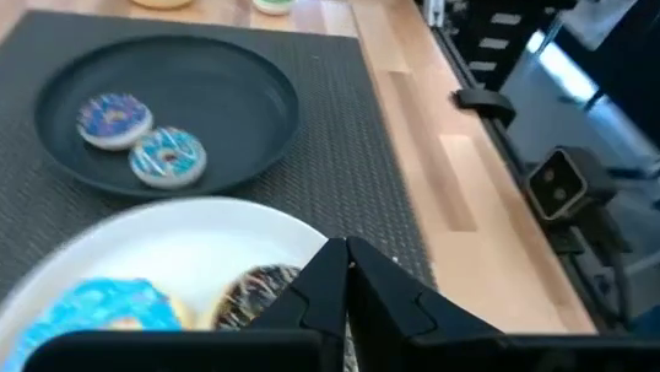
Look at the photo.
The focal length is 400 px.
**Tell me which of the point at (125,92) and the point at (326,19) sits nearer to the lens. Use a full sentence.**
Of the point at (125,92) and the point at (326,19), the one in front from the camera's view is the point at (125,92).

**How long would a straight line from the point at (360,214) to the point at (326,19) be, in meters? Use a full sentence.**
The point at (360,214) and the point at (326,19) sit about 0.309 m from each other.

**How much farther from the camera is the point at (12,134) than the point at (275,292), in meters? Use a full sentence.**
The point at (12,134) sits deeper in the scene than the point at (275,292), by 0.089 m.

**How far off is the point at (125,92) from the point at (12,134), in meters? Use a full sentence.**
As the crow flies, the point at (12,134) to the point at (125,92) is 0.088 m.

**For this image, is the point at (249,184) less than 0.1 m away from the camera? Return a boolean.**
false

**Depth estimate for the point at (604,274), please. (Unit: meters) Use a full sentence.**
The distance between the lens and the point at (604,274) is 0.289 m.

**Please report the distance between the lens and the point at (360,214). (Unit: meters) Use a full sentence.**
Looking through the camera, the point at (360,214) is about 0.294 m away.

